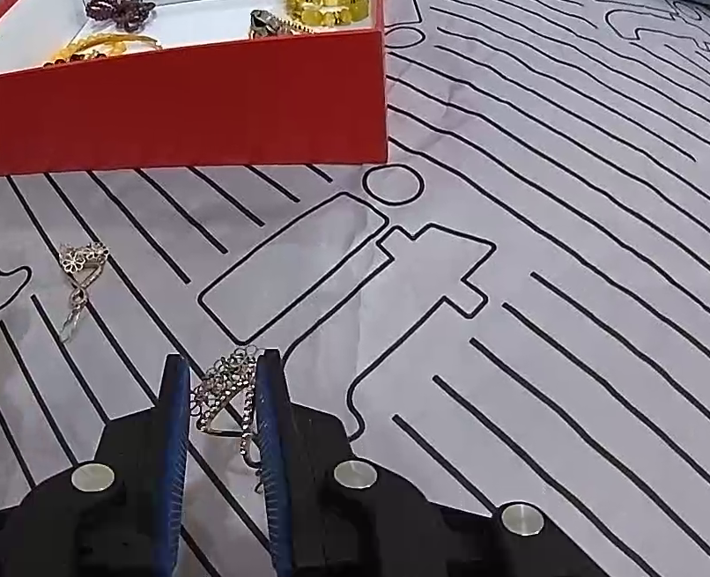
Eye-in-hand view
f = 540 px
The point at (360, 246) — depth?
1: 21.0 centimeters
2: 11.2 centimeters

1: 21.0 centimeters

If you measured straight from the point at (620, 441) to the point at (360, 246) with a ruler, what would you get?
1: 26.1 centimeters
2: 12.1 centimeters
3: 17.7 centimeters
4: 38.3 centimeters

2: 12.1 centimeters

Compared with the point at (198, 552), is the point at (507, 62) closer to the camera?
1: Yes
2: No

2: No

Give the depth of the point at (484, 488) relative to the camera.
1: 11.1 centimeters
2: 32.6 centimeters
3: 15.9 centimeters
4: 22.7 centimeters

3: 15.9 centimeters

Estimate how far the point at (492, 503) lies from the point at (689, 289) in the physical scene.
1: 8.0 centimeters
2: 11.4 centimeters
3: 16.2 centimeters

2: 11.4 centimeters

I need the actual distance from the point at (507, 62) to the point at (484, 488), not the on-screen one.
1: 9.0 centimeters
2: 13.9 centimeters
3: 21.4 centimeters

3: 21.4 centimeters

